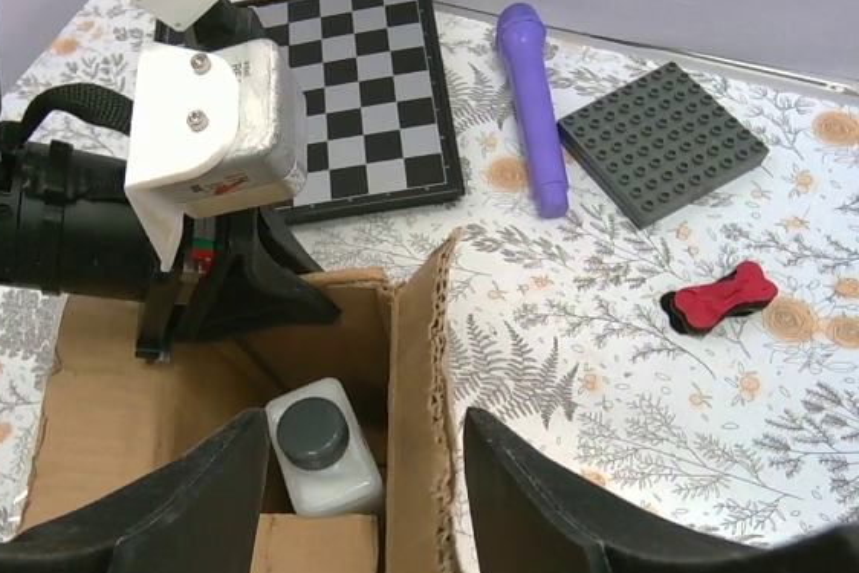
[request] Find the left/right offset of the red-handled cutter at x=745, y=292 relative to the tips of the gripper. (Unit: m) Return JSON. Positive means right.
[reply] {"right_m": 0.290}
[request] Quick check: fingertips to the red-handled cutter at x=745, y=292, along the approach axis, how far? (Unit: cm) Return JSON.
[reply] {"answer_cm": 24.8}
